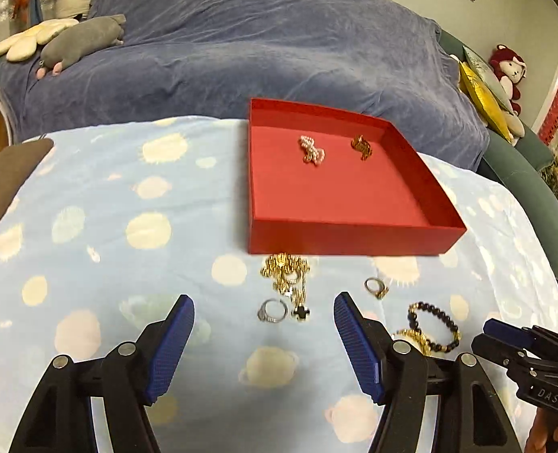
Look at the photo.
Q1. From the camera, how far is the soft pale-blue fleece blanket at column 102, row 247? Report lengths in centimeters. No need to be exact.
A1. 19 cm

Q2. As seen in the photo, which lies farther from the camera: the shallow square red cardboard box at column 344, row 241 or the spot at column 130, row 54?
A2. The spot at column 130, row 54

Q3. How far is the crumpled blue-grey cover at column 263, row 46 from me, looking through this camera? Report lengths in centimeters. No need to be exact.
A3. 78 cm

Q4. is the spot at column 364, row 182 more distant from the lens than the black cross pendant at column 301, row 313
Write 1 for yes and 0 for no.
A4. 1

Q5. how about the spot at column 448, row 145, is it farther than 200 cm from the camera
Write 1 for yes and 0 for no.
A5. 0

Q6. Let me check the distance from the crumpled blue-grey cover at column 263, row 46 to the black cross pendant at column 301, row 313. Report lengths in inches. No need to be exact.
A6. 38 in

